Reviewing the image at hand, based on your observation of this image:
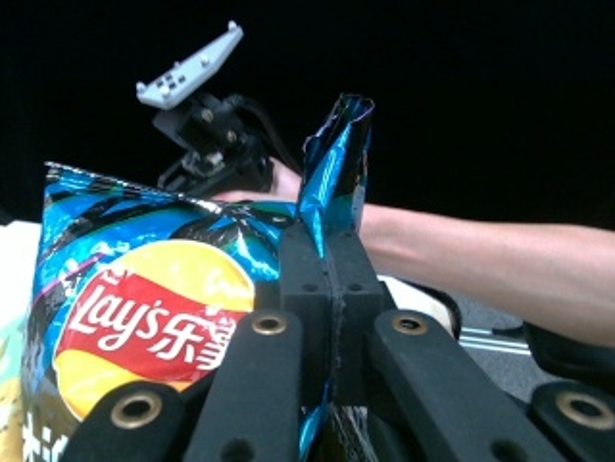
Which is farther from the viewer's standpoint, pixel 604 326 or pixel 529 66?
pixel 529 66

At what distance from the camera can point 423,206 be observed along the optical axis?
123.2 centimetres

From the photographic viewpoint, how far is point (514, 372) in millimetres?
1232

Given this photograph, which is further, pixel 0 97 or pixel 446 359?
pixel 0 97

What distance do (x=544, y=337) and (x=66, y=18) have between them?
4.078 feet

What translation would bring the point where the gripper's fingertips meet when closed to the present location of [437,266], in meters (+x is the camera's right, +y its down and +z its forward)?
(0.094, 0.019, 0.200)

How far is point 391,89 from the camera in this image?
1053 mm

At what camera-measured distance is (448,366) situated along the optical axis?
0.063m

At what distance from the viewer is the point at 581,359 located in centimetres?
37.1

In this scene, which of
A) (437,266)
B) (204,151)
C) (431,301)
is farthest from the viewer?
(431,301)

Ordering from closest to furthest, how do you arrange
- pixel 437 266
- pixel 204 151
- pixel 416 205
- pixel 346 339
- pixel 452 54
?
pixel 346 339 → pixel 204 151 → pixel 437 266 → pixel 452 54 → pixel 416 205

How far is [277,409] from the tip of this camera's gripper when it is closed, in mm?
62

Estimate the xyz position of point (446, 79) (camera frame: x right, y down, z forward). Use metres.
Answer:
(0.334, -0.364, 1.033)

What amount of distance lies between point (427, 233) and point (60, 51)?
1181 millimetres

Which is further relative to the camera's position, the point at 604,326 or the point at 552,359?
the point at 552,359

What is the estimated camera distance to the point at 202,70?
0.238 metres

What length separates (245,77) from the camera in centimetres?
106.0

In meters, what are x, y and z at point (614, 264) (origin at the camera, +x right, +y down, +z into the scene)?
(0.206, 0.023, 0.296)

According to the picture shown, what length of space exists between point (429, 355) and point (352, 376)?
2.4 centimetres

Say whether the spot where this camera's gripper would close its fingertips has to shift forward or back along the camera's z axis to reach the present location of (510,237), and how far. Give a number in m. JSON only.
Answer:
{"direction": "forward", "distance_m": 0.192}

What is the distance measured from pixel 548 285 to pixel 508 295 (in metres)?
0.026

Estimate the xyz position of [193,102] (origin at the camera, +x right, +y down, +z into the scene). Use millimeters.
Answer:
(-68, -75, 241)

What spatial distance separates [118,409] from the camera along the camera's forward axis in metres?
0.055

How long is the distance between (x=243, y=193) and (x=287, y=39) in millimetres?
865

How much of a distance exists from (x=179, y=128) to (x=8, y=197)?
1392mm

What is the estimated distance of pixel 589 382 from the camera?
0.372m

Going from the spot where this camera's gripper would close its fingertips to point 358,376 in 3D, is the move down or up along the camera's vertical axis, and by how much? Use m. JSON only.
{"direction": "down", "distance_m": 0.022}
